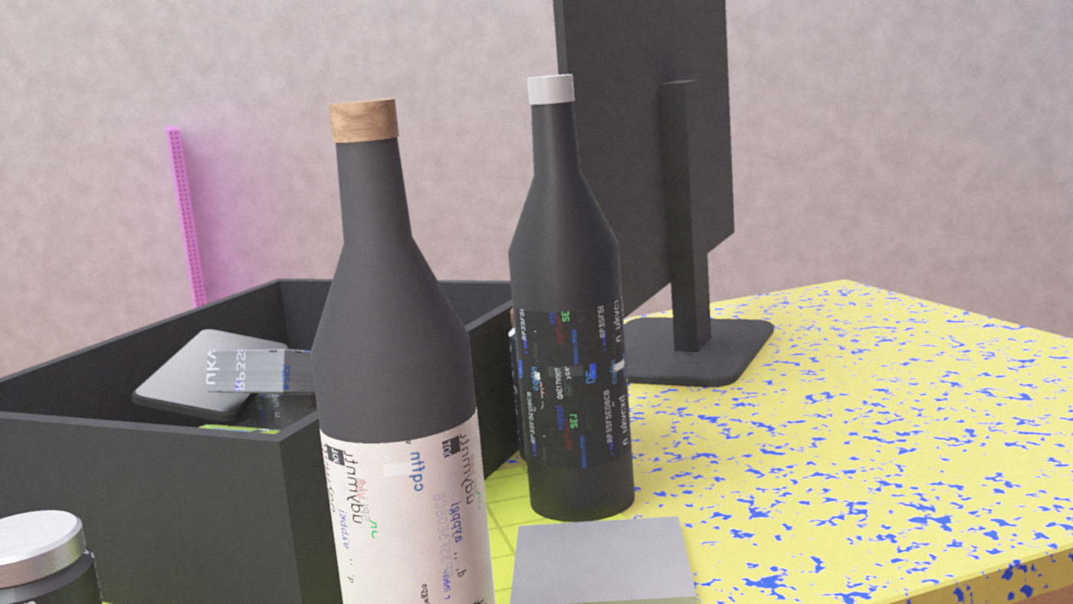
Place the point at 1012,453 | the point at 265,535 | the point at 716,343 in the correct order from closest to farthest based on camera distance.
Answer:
the point at 265,535
the point at 1012,453
the point at 716,343

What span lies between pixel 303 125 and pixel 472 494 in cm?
348.0

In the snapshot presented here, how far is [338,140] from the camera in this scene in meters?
0.476

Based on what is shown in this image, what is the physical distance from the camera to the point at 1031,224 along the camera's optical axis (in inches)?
142.06

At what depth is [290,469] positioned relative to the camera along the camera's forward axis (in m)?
0.593

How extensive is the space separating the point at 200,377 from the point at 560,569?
331 millimetres

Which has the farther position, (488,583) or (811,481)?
(811,481)

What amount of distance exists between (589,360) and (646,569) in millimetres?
141

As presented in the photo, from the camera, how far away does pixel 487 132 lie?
3744 mm

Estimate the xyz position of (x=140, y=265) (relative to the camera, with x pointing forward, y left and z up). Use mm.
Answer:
(4009, 1499, 138)

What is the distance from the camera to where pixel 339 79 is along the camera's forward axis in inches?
147.98

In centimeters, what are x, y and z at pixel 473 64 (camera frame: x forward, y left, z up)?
(369.4, 22.1, 82.8)

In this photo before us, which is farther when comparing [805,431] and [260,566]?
[805,431]

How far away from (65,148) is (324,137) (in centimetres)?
99.4

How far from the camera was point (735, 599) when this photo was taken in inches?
24.25

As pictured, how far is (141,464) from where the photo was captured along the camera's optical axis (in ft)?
2.066

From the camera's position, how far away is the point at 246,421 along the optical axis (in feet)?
3.266
